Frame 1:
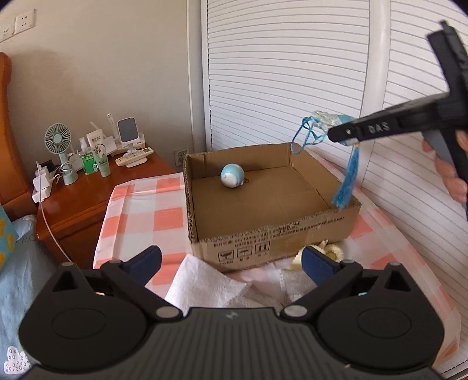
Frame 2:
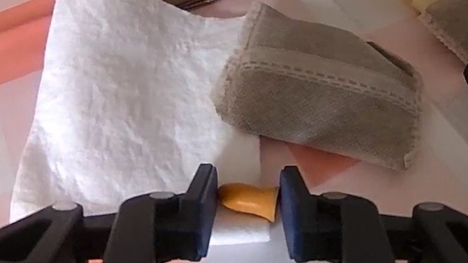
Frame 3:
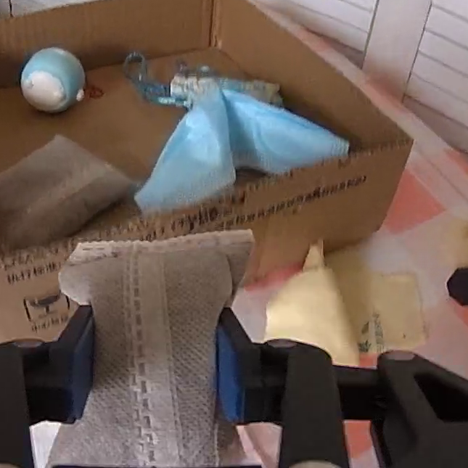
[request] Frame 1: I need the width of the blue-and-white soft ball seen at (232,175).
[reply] 0.048 m
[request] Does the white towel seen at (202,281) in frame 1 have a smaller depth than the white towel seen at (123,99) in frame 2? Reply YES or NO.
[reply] NO
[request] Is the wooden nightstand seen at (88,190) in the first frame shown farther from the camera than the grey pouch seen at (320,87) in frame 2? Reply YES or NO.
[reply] YES
